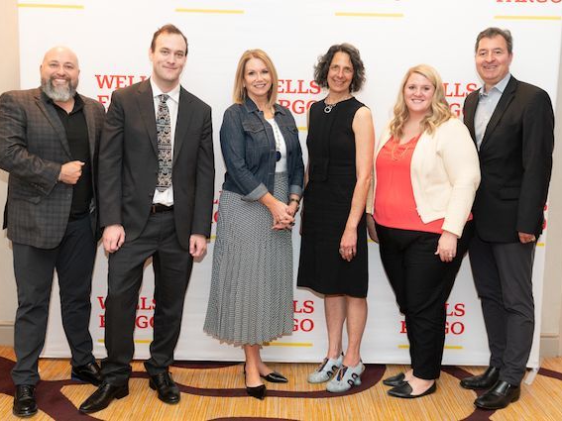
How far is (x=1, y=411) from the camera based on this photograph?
2.83 m

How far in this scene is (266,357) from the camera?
11.5ft

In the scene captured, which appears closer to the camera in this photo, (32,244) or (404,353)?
(32,244)

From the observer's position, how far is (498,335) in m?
3.18

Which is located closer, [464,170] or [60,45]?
[464,170]

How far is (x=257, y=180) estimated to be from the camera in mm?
2847

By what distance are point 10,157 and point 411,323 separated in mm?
2168

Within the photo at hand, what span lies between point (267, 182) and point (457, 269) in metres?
1.10

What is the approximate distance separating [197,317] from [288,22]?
186cm

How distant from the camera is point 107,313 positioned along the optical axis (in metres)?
2.84

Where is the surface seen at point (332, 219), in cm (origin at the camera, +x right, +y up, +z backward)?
(27, -5, -297)

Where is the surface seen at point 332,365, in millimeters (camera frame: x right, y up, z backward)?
(300, -901, -3288)

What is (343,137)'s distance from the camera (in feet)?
9.48

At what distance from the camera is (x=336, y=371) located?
3287 mm

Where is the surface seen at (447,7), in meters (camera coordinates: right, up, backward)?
(0.96, 1.18, -3.27)

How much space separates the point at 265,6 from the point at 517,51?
1.49 m

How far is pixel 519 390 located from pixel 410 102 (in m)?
1.68

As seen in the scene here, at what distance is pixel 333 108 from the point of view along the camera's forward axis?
2.93 m

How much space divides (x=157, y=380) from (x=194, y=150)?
1.25 meters

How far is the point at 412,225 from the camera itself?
2.82 m
